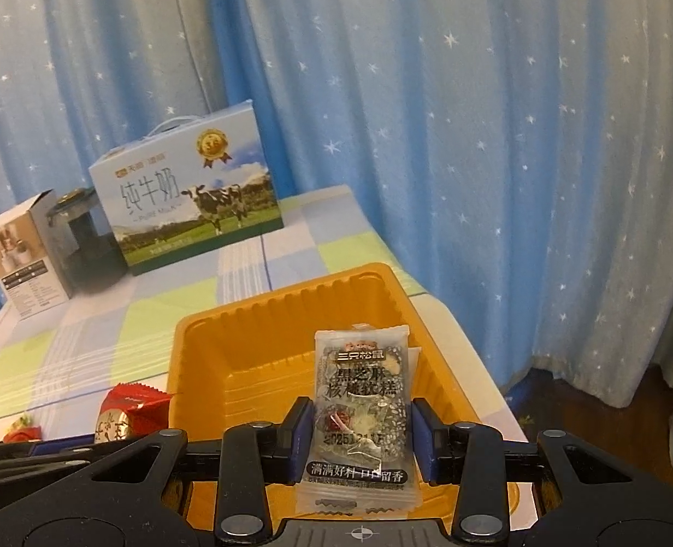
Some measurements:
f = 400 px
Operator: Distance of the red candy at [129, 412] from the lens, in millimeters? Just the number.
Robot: 162
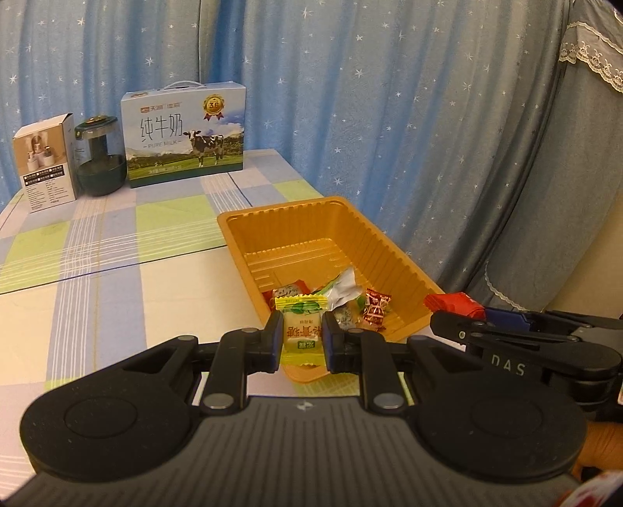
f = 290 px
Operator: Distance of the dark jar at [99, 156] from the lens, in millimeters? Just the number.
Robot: 492
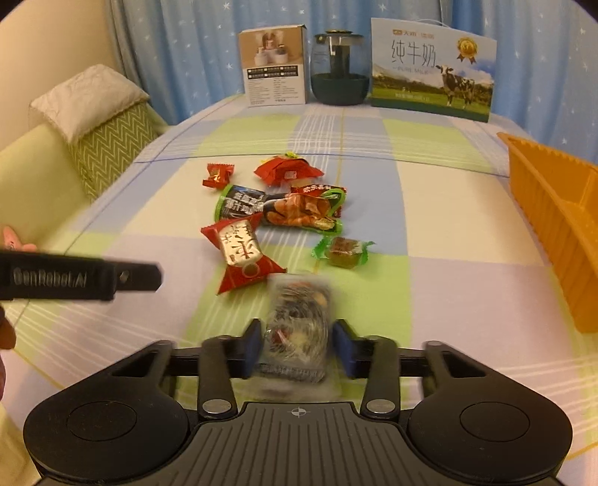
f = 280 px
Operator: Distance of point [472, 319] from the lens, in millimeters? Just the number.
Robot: 165
